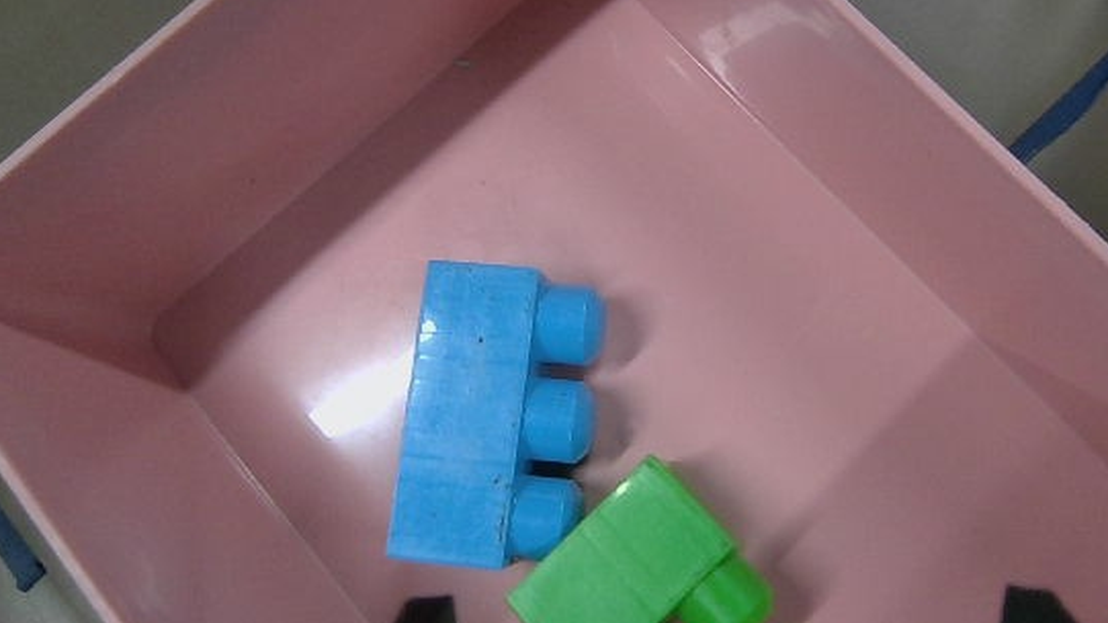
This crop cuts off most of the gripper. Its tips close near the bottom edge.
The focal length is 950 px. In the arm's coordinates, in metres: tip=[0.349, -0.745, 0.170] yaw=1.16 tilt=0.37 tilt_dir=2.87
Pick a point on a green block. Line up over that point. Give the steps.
Green block: at (646, 558)
Spot straight below the gripper: (720, 577)
Error right in the image ≈ -0.022 m
Error up in the image ≈ 0.007 m
Image right, in the arm's axes = (cos(yaw), sin(yaw)) = (cos(1.16), sin(1.16)) = (0.399, 0.917)
Image up, in the arm's axes = (-sin(yaw), cos(yaw)) = (-0.917, 0.399)
Move = error right × image right + error up × image up = -0.022 × (0.399, 0.917) + 0.007 × (-0.917, 0.399) = (-0.015, -0.017) m
Target = tip + move = (0.349, -0.745) + (-0.015, -0.017) = (0.334, -0.762) m
Distance to move = √((-0.015)² + (-0.017)²) = 0.023 m
Lined up before the move (within 0.02 m)? 0.023 ≥ 0.02, so no
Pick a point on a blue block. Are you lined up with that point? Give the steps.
Blue block: at (488, 414)
Spot straight below the gripper: (720, 577)
Error right in the image ≈ -0.073 m
Error up in the image ≈ 0.051 m
Image right, in the arm's axes = (cos(yaw), sin(yaw)) = (cos(1.16), sin(1.16)) = (0.399, 0.917)
Image up, in the arm's axes = (-sin(yaw), cos(yaw)) = (-0.917, 0.399)
Move = error right × image right + error up × image up = -0.073 × (0.399, 0.917) + 0.051 × (-0.917, 0.399) = (-0.076, -0.047) m
Target = tip + move = (0.349, -0.745) + (-0.076, -0.047) = (0.273, -0.792) m
Distance to move = √((-0.076)² + (-0.047)²) = 0.089 m
Lined up (within 0.02 m)? 0.089 ≥ 0.02, so no
